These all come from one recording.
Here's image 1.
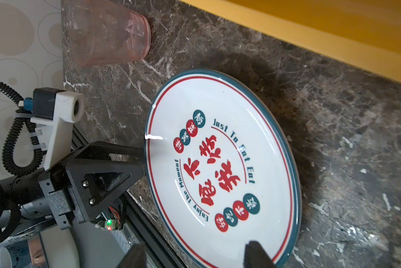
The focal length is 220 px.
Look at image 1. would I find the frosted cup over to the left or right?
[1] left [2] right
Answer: 1
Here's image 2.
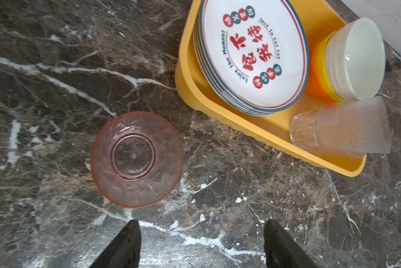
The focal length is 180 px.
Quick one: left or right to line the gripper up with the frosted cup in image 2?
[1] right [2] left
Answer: 1
